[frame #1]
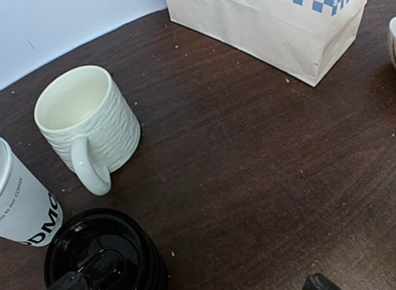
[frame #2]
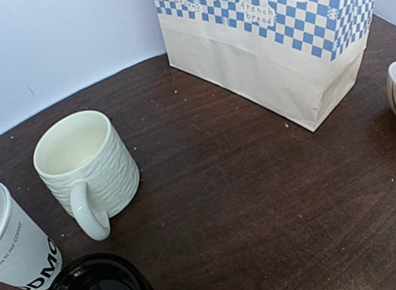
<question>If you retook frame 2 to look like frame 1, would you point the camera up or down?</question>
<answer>down</answer>
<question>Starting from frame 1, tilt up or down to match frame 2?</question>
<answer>up</answer>
